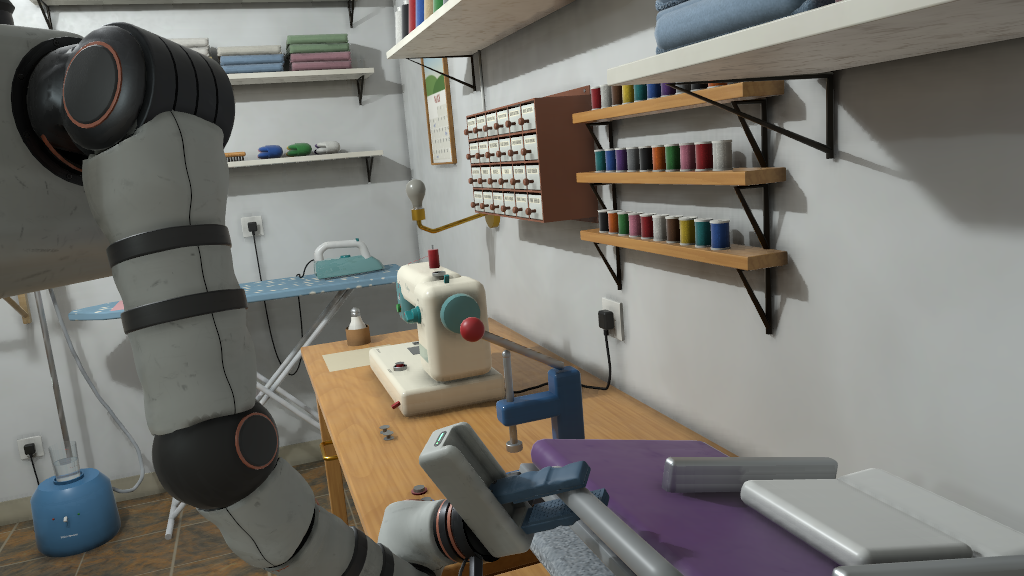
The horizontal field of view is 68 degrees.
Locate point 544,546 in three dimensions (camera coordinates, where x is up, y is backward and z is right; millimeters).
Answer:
(-289, -841, 36)

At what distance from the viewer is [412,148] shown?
129.01 inches

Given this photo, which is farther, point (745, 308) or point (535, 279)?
point (535, 279)

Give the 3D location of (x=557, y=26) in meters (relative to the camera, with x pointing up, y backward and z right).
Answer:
(0.595, -1.713, 0.104)

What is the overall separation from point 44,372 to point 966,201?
3.228 meters

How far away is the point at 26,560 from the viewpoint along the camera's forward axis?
2708mm

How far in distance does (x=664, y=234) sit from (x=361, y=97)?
2.230m

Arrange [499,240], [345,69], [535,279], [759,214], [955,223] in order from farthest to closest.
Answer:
[345,69], [499,240], [535,279], [759,214], [955,223]

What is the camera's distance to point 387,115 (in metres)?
3.302

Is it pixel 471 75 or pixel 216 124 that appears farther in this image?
pixel 471 75

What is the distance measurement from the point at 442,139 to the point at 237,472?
2331 millimetres

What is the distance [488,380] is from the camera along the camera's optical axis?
163.6 centimetres

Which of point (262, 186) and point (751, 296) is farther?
point (262, 186)

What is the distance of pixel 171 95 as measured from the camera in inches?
20.82

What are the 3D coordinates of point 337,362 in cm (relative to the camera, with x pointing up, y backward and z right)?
(-20.7, -209.7, -48.6)

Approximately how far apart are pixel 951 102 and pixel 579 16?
94.0 cm

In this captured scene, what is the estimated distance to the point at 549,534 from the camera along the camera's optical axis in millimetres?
861

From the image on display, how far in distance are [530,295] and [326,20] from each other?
5.753 ft

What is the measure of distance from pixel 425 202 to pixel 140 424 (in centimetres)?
150.3

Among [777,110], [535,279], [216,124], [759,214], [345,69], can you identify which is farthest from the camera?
[345,69]

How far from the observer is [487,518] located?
665 millimetres

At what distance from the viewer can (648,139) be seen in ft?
4.614

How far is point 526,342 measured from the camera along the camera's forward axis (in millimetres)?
2142
